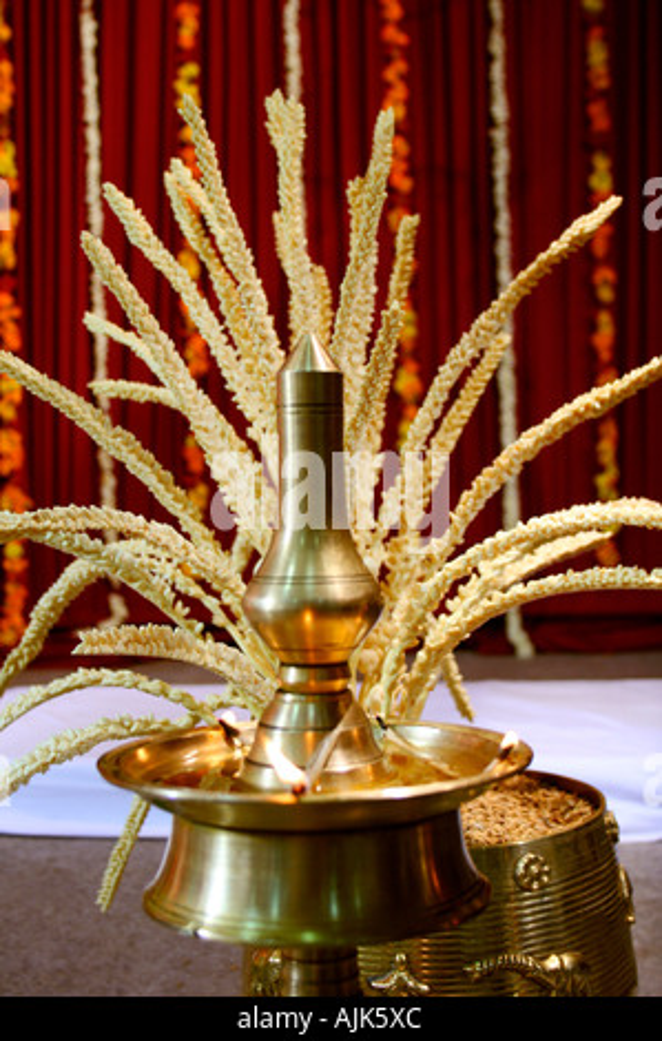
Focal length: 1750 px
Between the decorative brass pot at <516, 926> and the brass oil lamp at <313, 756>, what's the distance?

0.35 metres.

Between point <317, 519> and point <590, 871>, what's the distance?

0.48 metres.

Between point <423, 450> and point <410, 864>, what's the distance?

0.54 metres.

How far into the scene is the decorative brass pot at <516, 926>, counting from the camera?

1.34 metres.

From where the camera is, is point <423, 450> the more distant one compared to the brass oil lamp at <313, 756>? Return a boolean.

True

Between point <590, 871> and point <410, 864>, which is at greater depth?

Point <590, 871>.

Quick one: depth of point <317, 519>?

1.07 metres.

